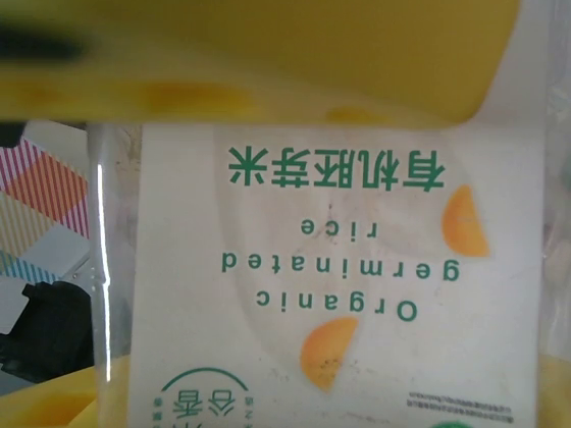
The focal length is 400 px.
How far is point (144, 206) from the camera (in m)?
0.06
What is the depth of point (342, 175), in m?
0.06
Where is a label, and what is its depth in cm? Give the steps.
Location: (336, 278)
Opposite edges: (137, 280), (540, 280)
Span in the image = 540 - 137 = 403 px
Physical span ~ 5.9 cm
Depth = focal length * physical span / span in the image = 400 * 5.9 / 403 = 5.9 cm
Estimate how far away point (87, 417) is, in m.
0.06
